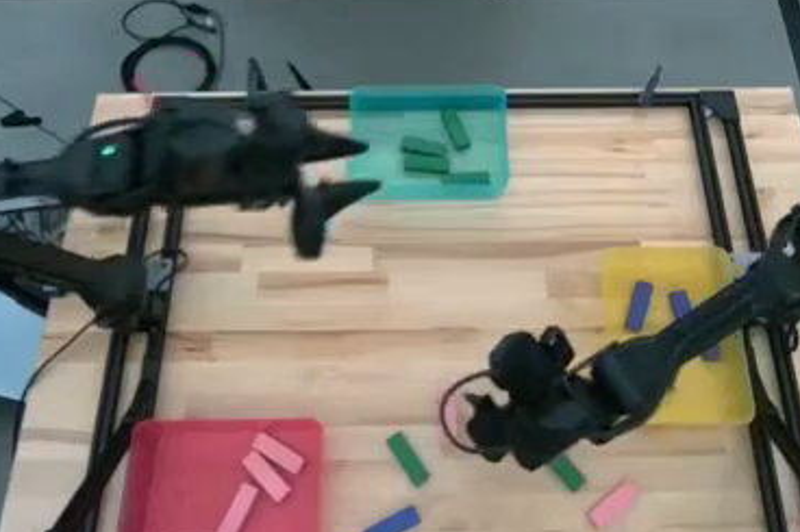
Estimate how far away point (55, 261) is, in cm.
83.2
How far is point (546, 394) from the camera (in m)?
0.792
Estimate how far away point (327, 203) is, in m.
0.670
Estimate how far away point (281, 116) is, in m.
0.643
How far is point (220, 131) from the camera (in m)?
0.595
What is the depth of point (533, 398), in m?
0.807
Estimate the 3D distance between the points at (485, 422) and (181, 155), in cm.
45.4
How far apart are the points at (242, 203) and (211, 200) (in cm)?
3.3
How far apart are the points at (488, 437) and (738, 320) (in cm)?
30.8
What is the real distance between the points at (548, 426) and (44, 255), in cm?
61.5
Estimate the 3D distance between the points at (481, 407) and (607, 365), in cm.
18.8
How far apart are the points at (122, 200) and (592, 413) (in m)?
0.506
